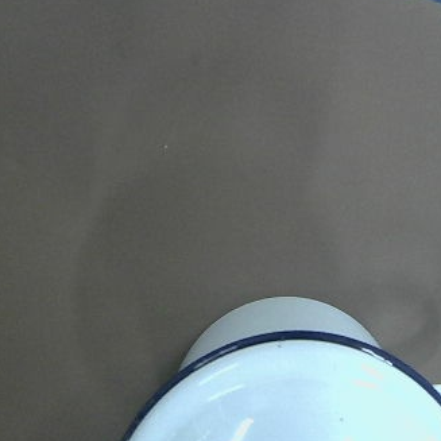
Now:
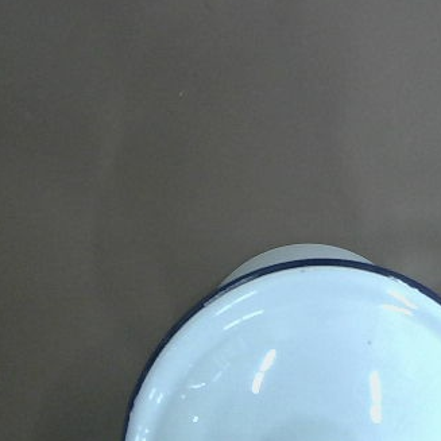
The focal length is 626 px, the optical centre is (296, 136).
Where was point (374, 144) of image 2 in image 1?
[353, 199]
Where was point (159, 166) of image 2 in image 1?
[144, 217]
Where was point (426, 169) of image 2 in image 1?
[404, 223]
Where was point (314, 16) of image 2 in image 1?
[298, 73]
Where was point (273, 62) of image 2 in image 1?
[257, 117]
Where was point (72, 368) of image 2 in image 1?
[53, 416]
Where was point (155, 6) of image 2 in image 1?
[143, 60]
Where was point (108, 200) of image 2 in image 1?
[92, 250]
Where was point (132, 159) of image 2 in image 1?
[117, 210]
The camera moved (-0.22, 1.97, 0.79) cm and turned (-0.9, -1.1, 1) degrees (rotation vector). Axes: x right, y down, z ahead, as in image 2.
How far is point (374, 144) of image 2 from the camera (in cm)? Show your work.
In image 1: (353, 199)
Lens distortion: small
With the camera's turn undone = (353, 199) rotated by (0.9, 1.1, -1) degrees = (366, 188)
Disparity in y = 188 - 144 = 44 px
Pixels from centre = 188 - 136 = 52 px
Depth = (focal length * move down - pixels from centre * move ahead) / disparity = (626 * 1.97 - 52 * 0.79) / 44 = (1233.22 - 41.08) / 44 = 1192.14 / 44 = 27.1 cm
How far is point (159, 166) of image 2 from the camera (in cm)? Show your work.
In image 1: (144, 217)
Lens distortion: small
With the camera's turn undone = (144, 217) rotated by (0.9, 1.1, -1) degrees = (158, 209)
Disparity in y = 209 - 166 = 43 px
Pixels from centre = 209 - 136 = 73 px
Depth = (focal length * move down - pixels from centre * move ahead) / disparity = (626 * 1.97 - 73 * 0.79) / 43 = (1233.22 - 57.67) / 43 = 1175.55 / 43 = 27.3 cm
